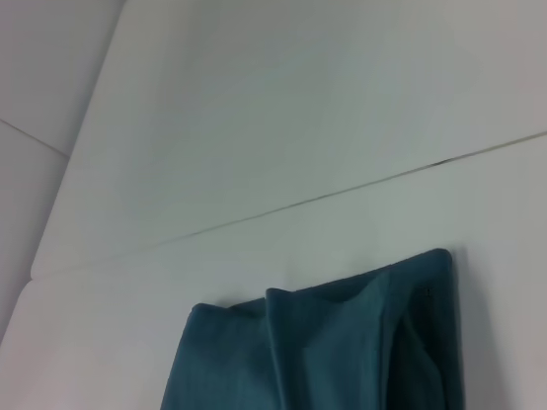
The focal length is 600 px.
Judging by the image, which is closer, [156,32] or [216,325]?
[216,325]

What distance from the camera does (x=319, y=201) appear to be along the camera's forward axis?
514 mm

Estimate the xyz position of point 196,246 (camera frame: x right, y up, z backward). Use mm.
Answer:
(-79, -43, -617)

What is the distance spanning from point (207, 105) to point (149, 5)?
0.417 m

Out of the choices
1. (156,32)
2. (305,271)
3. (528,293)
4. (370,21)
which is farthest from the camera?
(156,32)

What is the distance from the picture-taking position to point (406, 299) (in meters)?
0.368

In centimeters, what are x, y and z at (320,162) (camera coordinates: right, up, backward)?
(4.2, 3.8, -53.7)

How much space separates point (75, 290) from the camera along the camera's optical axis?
769 mm

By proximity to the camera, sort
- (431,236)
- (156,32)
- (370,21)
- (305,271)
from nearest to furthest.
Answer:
(431,236), (305,271), (370,21), (156,32)

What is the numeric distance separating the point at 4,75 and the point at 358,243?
0.738 m

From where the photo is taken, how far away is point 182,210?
671 mm

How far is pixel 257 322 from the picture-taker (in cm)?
45.5

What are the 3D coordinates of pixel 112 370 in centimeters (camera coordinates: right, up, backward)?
(-16.8, -17.3, -62.6)

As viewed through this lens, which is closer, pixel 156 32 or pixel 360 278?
pixel 360 278

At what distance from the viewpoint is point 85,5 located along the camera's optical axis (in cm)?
108.4

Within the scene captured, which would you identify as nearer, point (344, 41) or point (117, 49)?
point (344, 41)

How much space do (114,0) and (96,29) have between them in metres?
0.079

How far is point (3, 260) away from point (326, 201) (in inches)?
23.91

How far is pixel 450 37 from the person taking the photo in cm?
49.3

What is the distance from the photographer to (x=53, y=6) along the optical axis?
1.039 meters

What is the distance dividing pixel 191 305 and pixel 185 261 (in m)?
0.059

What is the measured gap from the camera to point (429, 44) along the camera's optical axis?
0.507 metres

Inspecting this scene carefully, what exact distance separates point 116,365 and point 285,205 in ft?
0.839
